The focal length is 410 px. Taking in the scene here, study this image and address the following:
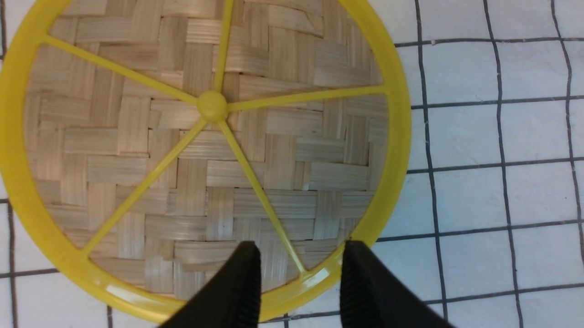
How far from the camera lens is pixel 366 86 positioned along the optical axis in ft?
0.730

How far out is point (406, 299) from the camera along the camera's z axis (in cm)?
8.5

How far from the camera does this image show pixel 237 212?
0.203 m

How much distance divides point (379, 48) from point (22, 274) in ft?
0.723

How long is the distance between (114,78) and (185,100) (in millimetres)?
37

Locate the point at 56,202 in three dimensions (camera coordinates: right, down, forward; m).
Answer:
(-0.115, 0.016, 0.201)

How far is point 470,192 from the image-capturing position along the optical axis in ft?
0.805

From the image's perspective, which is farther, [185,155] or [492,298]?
[492,298]

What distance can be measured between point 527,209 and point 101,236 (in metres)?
0.239

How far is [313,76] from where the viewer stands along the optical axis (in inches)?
8.39

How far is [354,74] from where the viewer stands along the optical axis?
0.221 metres

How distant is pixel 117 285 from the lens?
204 millimetres

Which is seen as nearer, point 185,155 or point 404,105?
point 185,155

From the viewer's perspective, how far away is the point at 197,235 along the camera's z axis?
0.201 meters

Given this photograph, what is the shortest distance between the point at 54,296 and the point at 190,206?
0.085m

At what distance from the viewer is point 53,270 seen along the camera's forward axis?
211 mm

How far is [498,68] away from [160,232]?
0.218 meters

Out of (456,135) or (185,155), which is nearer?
(185,155)

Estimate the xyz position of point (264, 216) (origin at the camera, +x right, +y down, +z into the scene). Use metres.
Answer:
(-0.014, 0.024, 0.205)

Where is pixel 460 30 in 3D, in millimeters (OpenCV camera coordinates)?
(101, -84, 251)

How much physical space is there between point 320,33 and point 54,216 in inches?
6.40
